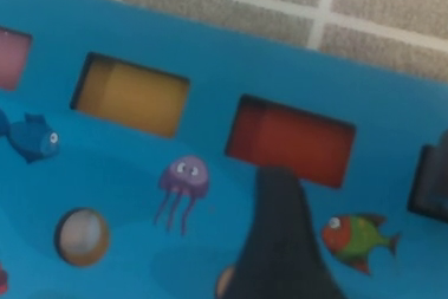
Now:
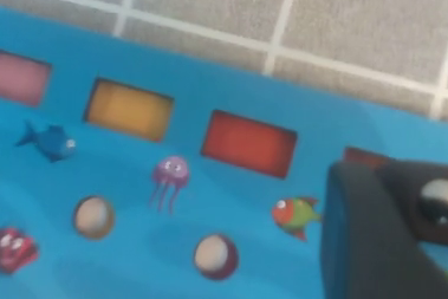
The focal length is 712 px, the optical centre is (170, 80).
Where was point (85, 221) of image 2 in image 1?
[71, 242]
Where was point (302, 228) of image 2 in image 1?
[363, 257]
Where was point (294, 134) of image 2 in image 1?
[351, 128]
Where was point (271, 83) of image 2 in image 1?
[318, 59]
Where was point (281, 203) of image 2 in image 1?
[335, 222]
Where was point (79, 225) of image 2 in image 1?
[63, 246]
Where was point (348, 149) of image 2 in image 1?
[424, 149]
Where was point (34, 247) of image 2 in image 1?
[3, 276]
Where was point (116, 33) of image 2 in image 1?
out of view
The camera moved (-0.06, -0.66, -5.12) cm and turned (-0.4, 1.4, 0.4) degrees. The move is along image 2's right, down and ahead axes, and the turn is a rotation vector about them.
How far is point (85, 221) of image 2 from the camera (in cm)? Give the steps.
Same point in image 1: (71, 242)
Lens distortion: small
Without the rotation = (71, 242) rotated by (0.4, -1.4, -0.4) degrees = (54, 238)
Shift in x = 54 - 85 = -31 px
Pixels from centre = 54 - 170 = -116 px
Depth = (focal length * move right - pixels from centre * move ahead) / shift = (712 * (-0.06) - (-116) * (-5.12)) / (-31) = (-42.72 - 593.92) / (-31) = -636.64 / (-31) = 20.5 cm
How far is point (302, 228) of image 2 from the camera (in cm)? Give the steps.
Same point in image 1: (363, 257)
Lens distortion: small
Without the rotation = (363, 257) rotated by (0.4, -1.4, -0.4) degrees = (345, 249)
Shift in x = 345 - 302 = 43 px
Pixels from centre = 345 - 170 = 175 px
Depth = (focal length * move right - pixels from centre * move ahead) / shift = (712 * (-0.06) - 175 * (-5.12)) / 43 = (-42.72 - (-896)) / 43 = 853.28 / 43 = 19.8 cm
